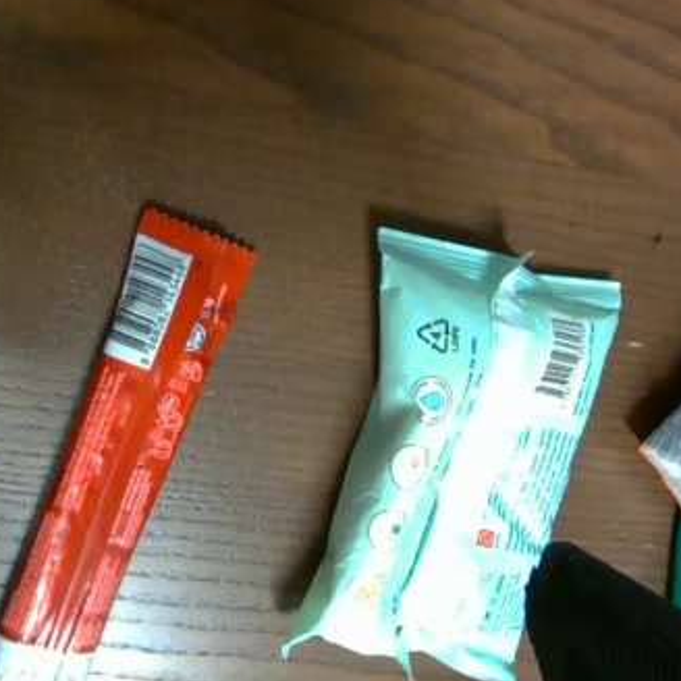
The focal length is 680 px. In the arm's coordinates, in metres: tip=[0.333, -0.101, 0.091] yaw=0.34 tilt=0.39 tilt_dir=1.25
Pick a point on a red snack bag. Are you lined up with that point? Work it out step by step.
Red snack bag: pixel (187, 270)
Spot straight below the gripper: (154, 415)
Offset right in the picture ≈ 0.010 m
Offset up in the picture ≈ 0.039 m
Picture right, in the arm's axes = (cos(yaw), sin(yaw)) = (cos(0.34), sin(0.34)) = (0.943, 0.333)
Picture up, in the arm's axes = (-sin(yaw), cos(yaw)) = (-0.333, 0.943)
Move = offset right × picture right + offset up × picture up = 0.010 × (0.943, 0.333) + 0.039 × (-0.333, 0.943) = (-0.004, 0.040) m
New position = tip + move = (0.333, -0.101) + (-0.004, 0.040) = (0.329, -0.061) m
Distance to move = √((-0.004)² + 0.040²) = 0.040 m
Lined up (within 0.02 m)? 0.040 ≥ 0.02, so no
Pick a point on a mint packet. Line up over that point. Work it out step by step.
Mint packet: pixel (497, 331)
Spot straight below the gripper: (154, 415)
Offset right in the picture ≈ 0.091 m
Offset up in the picture ≈ 0.024 m
Picture right, in the arm's axes = (cos(yaw), sin(yaw)) = (cos(0.34), sin(0.34)) = (0.943, 0.333)
Picture up, in the arm's axes = (-sin(yaw), cos(yaw)) = (-0.333, 0.943)
Move = offset right × picture right + offset up × picture up = 0.091 × (0.943, 0.333) + 0.024 × (-0.333, 0.943) = (0.078, 0.053) m
New position = tip + move = (0.333, -0.101) + (0.078, 0.053) = (0.411, -0.048) m
Distance to move = √(0.078² + 0.053²) = 0.094 m
Lined up already (within 0.02 m)? 0.094 ≥ 0.02, so no
